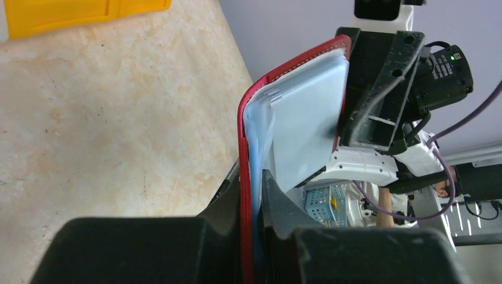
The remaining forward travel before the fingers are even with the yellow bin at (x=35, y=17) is 0.127 meters.
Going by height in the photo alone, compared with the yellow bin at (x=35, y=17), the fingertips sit lower.
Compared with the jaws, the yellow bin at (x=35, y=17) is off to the left.
